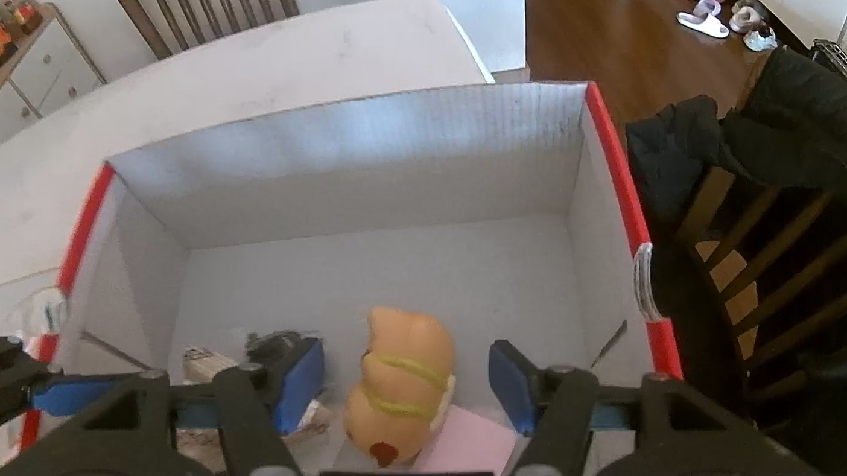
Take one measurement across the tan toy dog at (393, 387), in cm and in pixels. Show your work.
Physical size ≈ 4.5 cm
Opposite edges: (359, 379), (450, 402)
Size in pixels = √((450 - 359)² + (402 - 379)²) = 94 px
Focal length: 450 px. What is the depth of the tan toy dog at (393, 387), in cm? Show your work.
Distance from the camera = focal length × physical size / size in pixels = 450 × 4.5 / 94 = 21.5 cm
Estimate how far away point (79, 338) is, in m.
0.193
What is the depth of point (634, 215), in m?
0.151
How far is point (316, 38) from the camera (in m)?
0.442
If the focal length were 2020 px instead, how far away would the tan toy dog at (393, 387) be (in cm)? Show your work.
Distance from the camera = focal length × physical size / size in pixels = 2020 × 4.5 / 94 = 96.7 cm
